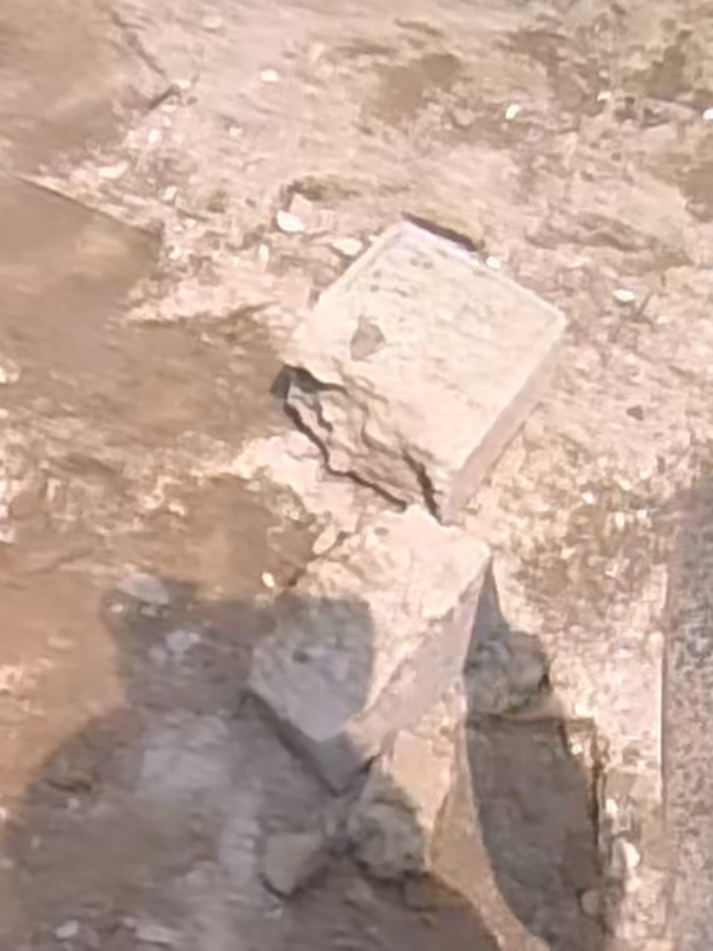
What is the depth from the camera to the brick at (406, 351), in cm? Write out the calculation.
Edge pixels: (476, 253), (332, 470)
True size parallel to the image plane ≈ 12.7 cm
Size in pixels = √((476 - 332)² + (470 - 253)²) = 260 px
Focal length ≈ 1260 px
Distance = focal length × true size / size in pixels = 1260 × 12.7 / 260 = 61.5 cm
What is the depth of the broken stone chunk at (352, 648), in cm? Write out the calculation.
Edge pixels: (276, 723), (480, 539)
True size parallel to the image plane ≈ 11.7 cm
Size in pixels = √((480 - 276)² + (723 - 539)²) = 275 px
Distance = focal length × true size / size in pixels = 1260 × 11.7 / 275 = 53.6 cm
